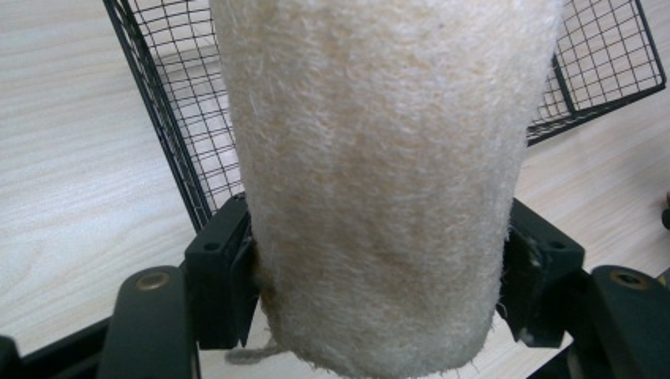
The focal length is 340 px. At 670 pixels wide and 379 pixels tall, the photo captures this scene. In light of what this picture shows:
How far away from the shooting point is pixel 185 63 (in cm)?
23.3

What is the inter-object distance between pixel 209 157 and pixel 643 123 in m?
0.460

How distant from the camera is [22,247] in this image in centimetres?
19.6

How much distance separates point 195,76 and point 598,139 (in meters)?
0.392

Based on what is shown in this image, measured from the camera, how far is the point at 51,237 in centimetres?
20.0

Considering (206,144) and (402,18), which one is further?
(206,144)

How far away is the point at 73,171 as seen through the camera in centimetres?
20.7

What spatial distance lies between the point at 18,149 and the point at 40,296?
0.284 feet

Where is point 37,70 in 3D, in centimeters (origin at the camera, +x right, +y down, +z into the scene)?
(-18.0, -7.2, 20.5)

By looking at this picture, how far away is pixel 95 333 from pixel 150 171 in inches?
7.19

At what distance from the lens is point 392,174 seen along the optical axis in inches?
1.74

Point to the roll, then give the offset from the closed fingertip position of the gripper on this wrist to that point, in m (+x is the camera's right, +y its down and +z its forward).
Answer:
(372, 158), offset (-0.005, -0.011, -0.070)

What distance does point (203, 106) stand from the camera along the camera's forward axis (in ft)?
0.769

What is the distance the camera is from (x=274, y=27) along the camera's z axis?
0.130 feet

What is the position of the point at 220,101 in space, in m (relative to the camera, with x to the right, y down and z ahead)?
(-0.080, -0.061, 0.239)

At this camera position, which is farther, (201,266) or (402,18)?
(201,266)

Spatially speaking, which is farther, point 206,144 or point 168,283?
point 206,144

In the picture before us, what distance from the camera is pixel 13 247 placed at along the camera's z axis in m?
0.194
